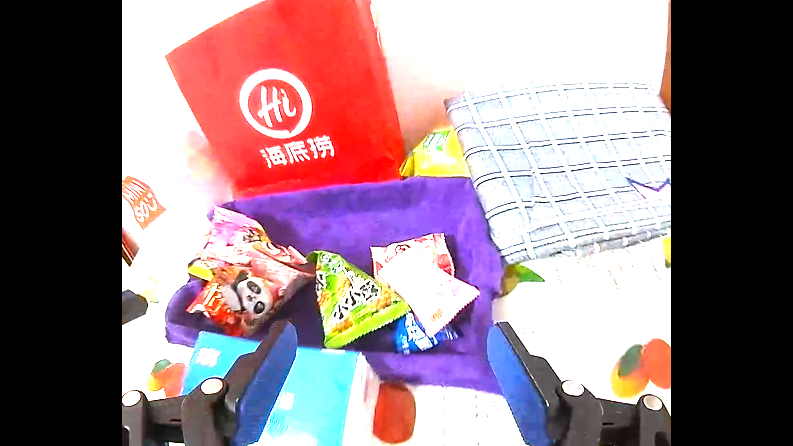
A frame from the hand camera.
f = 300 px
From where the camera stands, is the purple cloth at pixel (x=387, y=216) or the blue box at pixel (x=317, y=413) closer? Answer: the blue box
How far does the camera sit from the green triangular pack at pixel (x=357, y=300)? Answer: around 23.0 cm
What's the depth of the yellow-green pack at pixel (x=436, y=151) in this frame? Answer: around 35.4 cm
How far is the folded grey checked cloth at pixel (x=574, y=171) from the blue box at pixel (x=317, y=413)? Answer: around 34.0 cm
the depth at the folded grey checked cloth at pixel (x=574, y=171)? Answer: around 30.1 cm
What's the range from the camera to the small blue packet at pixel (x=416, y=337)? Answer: around 22.8 cm
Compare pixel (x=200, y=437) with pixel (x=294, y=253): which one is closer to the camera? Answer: pixel (x=200, y=437)
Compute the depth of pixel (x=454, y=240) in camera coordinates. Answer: around 29.3 cm
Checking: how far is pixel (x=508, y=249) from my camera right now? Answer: around 26.6 cm
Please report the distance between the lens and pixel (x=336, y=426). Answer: around 15.1 cm
